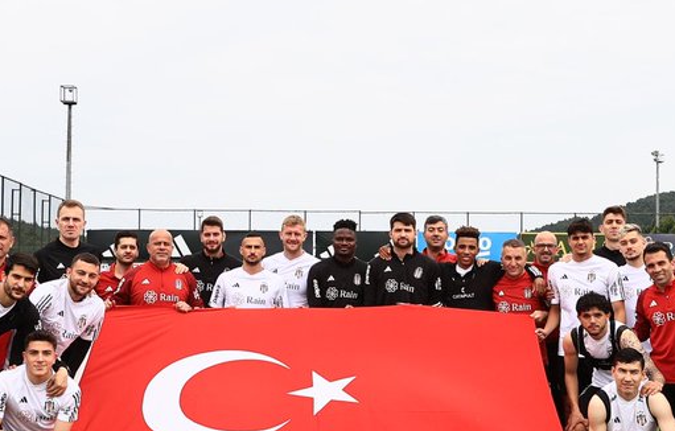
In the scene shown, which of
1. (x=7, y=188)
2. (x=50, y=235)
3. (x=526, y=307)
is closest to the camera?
(x=526, y=307)

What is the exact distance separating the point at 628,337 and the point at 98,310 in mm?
3508

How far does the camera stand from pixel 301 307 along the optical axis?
25.7ft

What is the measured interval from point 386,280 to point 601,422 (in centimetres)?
224

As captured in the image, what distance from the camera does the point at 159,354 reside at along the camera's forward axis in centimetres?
694

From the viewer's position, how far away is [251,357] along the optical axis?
22.7ft

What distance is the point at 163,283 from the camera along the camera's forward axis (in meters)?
8.14

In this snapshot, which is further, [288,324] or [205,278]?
[205,278]

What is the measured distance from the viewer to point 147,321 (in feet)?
23.6

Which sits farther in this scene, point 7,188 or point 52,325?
point 7,188

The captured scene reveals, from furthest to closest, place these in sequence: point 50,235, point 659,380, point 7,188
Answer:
point 50,235
point 7,188
point 659,380

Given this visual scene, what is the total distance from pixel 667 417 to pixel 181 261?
445 centimetres

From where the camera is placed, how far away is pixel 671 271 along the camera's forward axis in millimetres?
6768

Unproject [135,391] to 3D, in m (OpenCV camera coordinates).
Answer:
(-1.22, 1.07, 6.65)

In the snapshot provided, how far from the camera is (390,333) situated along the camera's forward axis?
279 inches

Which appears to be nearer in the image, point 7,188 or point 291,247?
point 291,247

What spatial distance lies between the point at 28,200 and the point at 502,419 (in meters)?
31.6

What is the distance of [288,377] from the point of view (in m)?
6.74

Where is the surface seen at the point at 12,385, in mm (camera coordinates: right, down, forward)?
(-1908, 999, 6490)

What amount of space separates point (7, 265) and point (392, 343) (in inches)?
97.5

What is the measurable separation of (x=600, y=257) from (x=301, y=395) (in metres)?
2.78

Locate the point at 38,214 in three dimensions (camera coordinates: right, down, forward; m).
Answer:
(-10.11, -0.03, 37.16)

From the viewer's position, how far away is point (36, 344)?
6.30 meters
